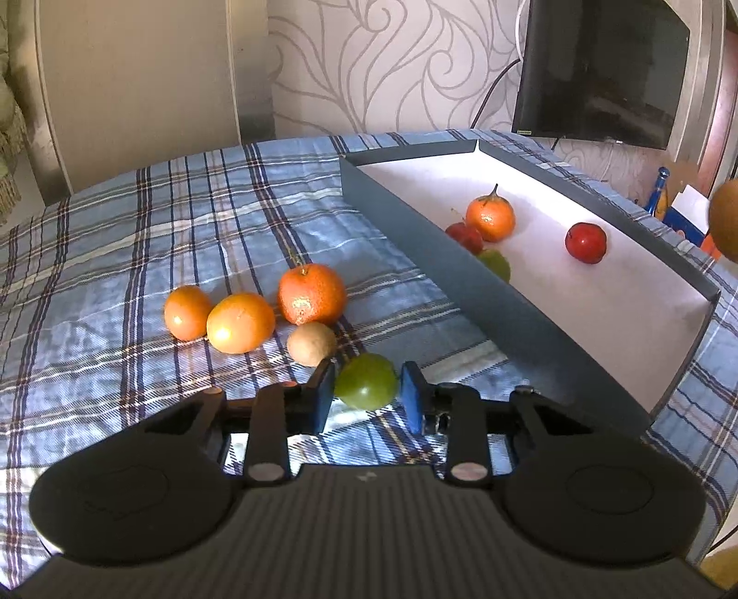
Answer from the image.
The image puts the dark television at [600, 69] at a depth of 539 mm.
Comparing how far the small tan fruit at [312, 343] and the green fruit at [367, 387] are from the camera, the farther is the small tan fruit.
For the surface at [549, 326] versus the surface at [499, 371], the deeper object is the surface at [499, 371].
As the crow flies, the surface at [286, 395] to the surface at [469, 422] is 54 mm.
In this image, the depth of the surface at [400, 31] is roughly 460 mm.
distance from the green fruit at [367, 387] to the small tan fruit at [312, 343] is roughly 40 mm
